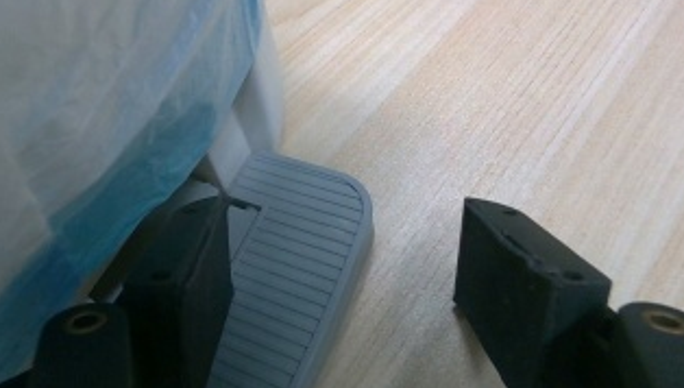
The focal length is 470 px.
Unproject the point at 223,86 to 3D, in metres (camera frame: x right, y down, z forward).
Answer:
(-0.026, -0.024, 0.102)

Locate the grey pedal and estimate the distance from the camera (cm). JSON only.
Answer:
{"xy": [292, 299], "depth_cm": 10.7}

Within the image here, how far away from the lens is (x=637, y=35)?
15.7cm

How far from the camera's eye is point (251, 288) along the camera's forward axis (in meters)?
0.11

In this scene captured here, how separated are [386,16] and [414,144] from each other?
62 mm

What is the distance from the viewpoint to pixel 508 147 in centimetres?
13.7

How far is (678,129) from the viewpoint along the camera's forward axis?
135 mm

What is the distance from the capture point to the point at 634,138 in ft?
0.44

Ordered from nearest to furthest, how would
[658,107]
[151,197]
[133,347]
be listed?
[133,347] < [151,197] < [658,107]

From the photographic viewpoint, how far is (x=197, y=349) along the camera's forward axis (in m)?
0.07

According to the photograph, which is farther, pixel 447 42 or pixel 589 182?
pixel 447 42

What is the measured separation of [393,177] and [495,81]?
0.05 m

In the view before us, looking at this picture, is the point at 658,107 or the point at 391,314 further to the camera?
the point at 658,107

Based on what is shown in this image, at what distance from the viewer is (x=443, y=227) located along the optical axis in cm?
12.4

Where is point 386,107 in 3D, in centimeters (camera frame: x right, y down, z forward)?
(1.4, -2.7, 14.9)

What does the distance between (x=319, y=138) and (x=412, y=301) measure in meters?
0.06

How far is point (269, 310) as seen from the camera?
4.18 inches

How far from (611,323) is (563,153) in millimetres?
75
